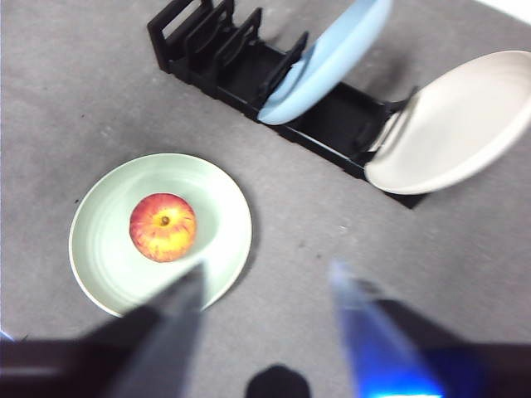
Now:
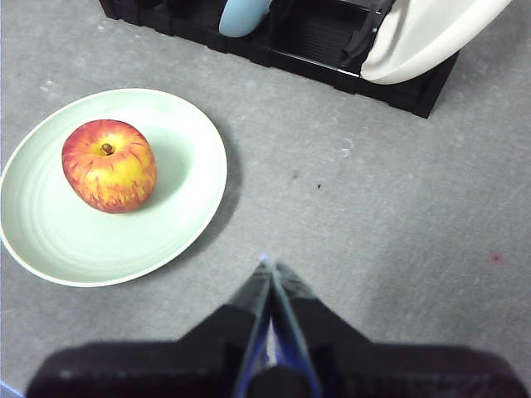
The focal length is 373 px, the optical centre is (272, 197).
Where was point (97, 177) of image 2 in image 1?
[157, 246]
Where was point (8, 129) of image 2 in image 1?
[73, 168]
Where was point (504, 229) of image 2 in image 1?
[451, 313]
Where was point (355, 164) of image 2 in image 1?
[349, 241]
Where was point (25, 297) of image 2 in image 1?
[86, 318]
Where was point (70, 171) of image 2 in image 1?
[136, 237]
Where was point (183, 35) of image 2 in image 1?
[225, 100]
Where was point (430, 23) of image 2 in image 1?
[424, 148]
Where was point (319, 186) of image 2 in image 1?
[319, 256]
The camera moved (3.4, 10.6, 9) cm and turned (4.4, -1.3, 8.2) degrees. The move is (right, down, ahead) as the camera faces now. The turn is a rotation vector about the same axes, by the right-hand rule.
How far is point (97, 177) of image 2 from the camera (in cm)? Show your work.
Match in image 1: (157, 246)
Lens distortion: small
Corrected for the turn = (157, 246) rotated by (-4.4, 1.3, -8.2) degrees = (175, 291)
Shift in y = 291 - 177 = 114 px
Pixels from centre = 291 - 197 = 94 px
Depth = (focal length · move down - pixels from centre · move ahead) / shift = (373 · 10.6 - 94 · 9) / 114 = (3953.8 - 846) / 114 = 3107.8 / 114 = 27.3 cm
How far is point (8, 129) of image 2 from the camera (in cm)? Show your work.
Match in image 1: (73, 168)
Lens distortion: small
Corrected for the turn = (73, 168) rotated by (-4.4, 1.3, -8.2) degrees = (84, 224)
Shift in y = 224 - 129 = 95 px
Pixels from centre = 224 - 197 = 27 px
Depth = (focal length · move down - pixels from centre · move ahead) / shift = (373 · 10.6 - 27 · 9) / 95 = (3953.8 - 243) / 95 = 3710.8 / 95 = 39.1 cm
